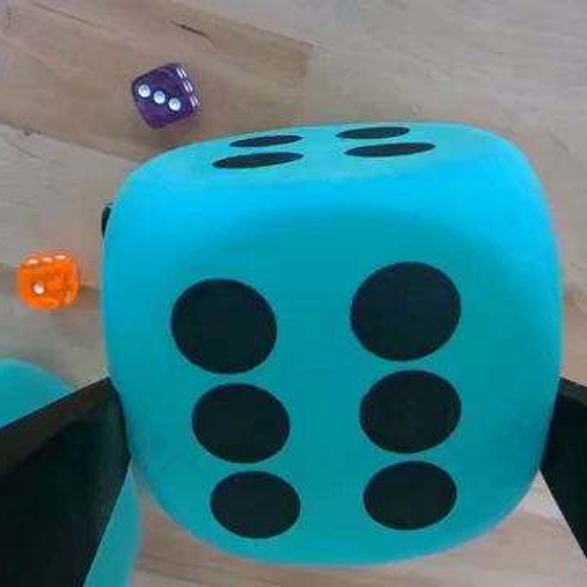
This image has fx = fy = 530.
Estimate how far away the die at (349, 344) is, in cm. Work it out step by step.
Physical size ≈ 7.8 cm
Opposite edges: (106, 350), (562, 339)
Apparent size = sqrt((562 - 106)^2 + (350 - 339)^2) = 456 px
Distance from the camera = focal length * physical size / apparent size = 530 * 7.8 / 456 = 9.1 cm
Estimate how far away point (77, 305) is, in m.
0.174
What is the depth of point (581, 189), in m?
0.153
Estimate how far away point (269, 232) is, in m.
0.080
